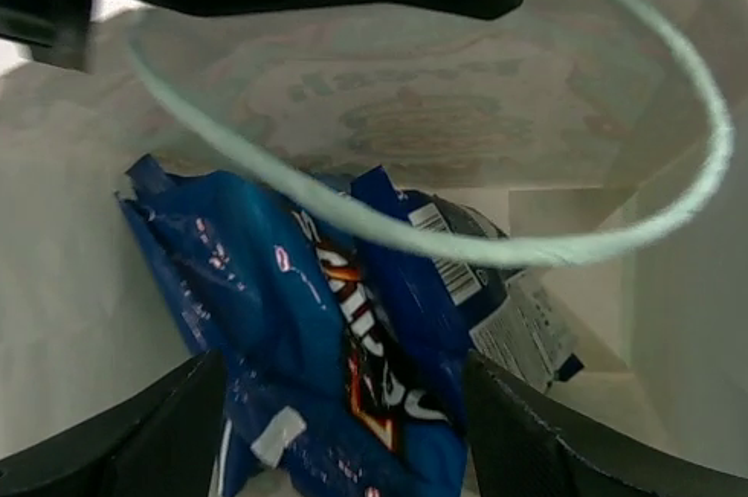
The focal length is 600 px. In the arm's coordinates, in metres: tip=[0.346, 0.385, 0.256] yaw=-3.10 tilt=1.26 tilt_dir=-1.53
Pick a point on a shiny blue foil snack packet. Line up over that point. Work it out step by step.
Shiny blue foil snack packet: pixel (303, 285)
Going straight down, the gripper lands at: (343, 395)
Offset right in the picture ≈ -0.013 m
Offset up in the picture ≈ 0.034 m
Picture right, in the arm's axes = (cos(yaw), sin(yaw)) = (cos(-3.10), sin(-3.10)) = (-0.999, -0.042)
Picture up, in the arm's axes = (-sin(yaw), cos(yaw)) = (0.042, -0.999)
Move = offset right · picture right + offset up · picture up = -0.013 · (-0.999, -0.042) + 0.034 · (0.042, -0.999) = (0.014, -0.033) m
Target = tip + move = (0.346, 0.385) + (0.014, -0.033) = (0.360, 0.352) m
Length of the move = √(0.014² + (-0.033)²) = 0.036 m
Lined up to begin with (within 0.02 m)? 0.036 ≥ 0.02, so no
